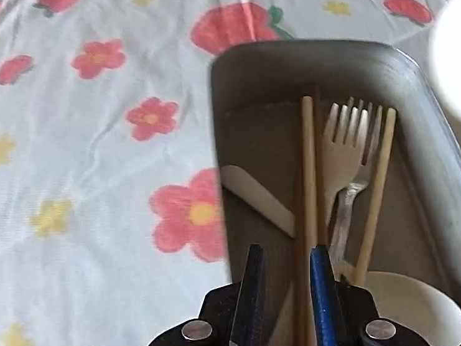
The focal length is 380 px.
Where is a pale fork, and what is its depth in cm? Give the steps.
Pixel: (346, 127)
Endpoints: (322, 159), (360, 164)
Span in pixels = sqrt((360 - 322)**2 + (164 - 159)**2) = 38 px
Actual span ~ 2.2 cm
Distance = focal length * actual span / span in pixels = 380 * 2.2 / 38 = 22.0 cm
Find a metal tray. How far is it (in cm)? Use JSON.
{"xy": [436, 236], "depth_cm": 20.7}
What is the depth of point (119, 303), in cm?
17.0
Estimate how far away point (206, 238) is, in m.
0.196
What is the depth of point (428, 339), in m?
0.160
